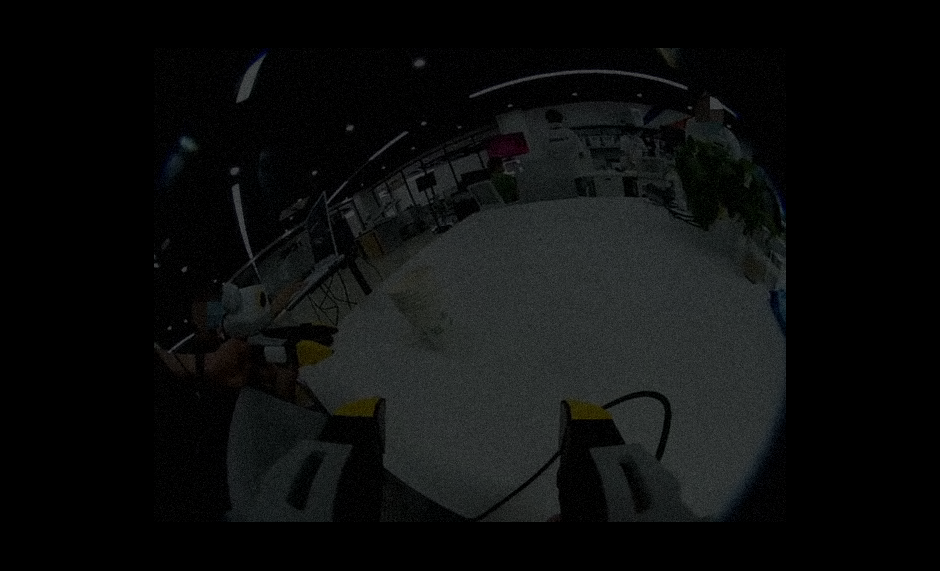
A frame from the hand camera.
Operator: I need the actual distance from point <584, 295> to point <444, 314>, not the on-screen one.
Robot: 22.6 centimeters
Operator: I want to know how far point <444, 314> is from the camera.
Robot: 30.5 centimeters
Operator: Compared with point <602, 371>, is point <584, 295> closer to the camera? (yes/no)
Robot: no
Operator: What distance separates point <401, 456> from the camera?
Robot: 17.8 centimeters
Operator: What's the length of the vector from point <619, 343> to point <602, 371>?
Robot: 4.9 centimeters
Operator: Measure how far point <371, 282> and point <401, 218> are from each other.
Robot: 241.3 centimeters
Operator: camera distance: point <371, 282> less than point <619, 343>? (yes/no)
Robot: no
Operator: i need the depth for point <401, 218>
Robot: 486.6 centimeters
